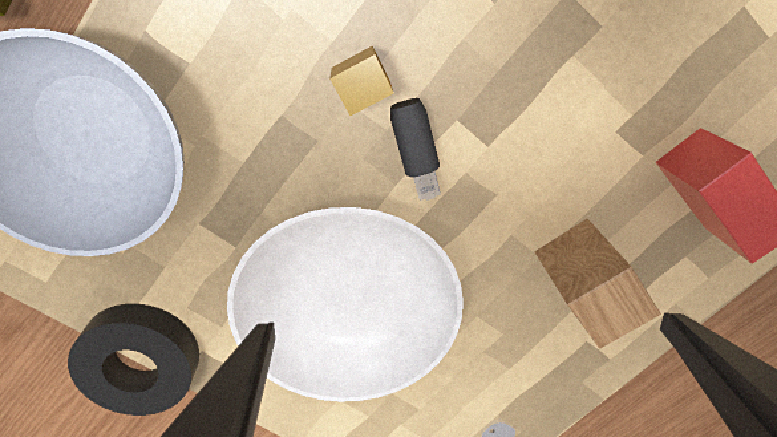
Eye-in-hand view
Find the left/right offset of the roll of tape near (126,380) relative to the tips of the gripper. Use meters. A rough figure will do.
Left by 0.17 m

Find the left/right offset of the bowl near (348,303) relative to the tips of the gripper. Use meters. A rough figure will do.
Left by 0.03 m

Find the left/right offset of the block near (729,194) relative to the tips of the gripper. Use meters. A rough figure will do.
Right by 0.15 m

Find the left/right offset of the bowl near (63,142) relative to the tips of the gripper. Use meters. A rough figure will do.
Left by 0.17 m

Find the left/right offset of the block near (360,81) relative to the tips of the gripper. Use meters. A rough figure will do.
Left by 0.02 m

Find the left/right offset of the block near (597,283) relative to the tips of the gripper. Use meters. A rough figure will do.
Right by 0.09 m

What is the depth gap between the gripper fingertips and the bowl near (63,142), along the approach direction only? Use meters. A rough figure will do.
Around 0.17 m

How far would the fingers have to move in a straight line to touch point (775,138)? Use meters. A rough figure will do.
Around 0.27 m

